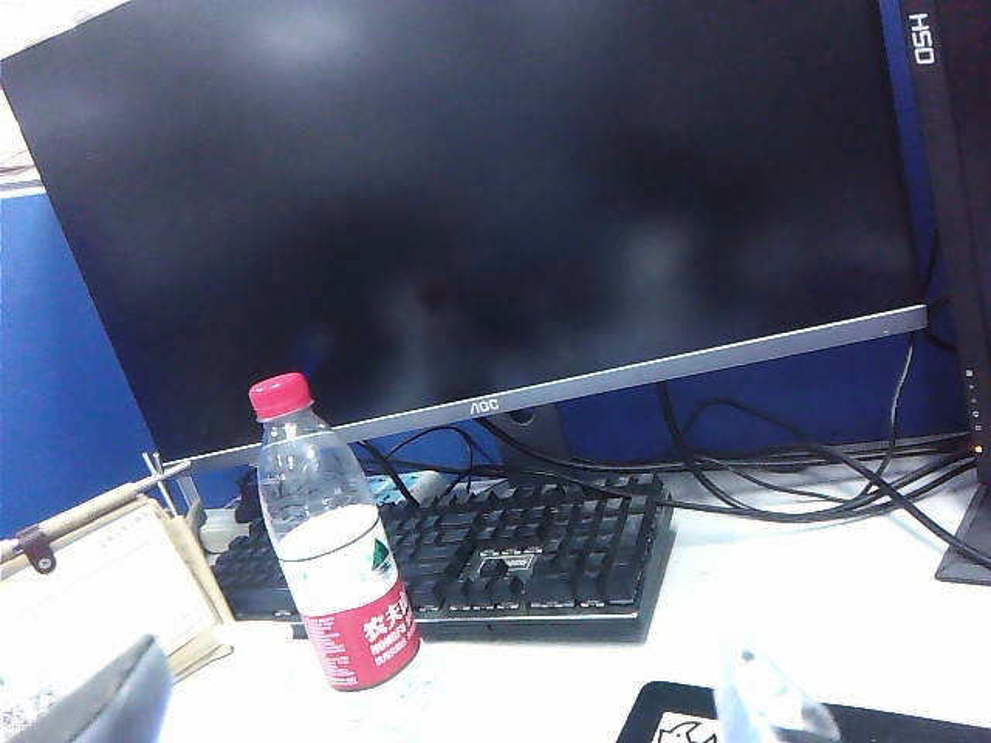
Q: Is the red-capped bottle wider than 10 centimeters across? Answer in JSON.
A: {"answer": false}
Q: In terms of the image's left and right, which way does the red-capped bottle go to reach the keyboard at <521, 556>? Answer in JSON.
A: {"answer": "right"}
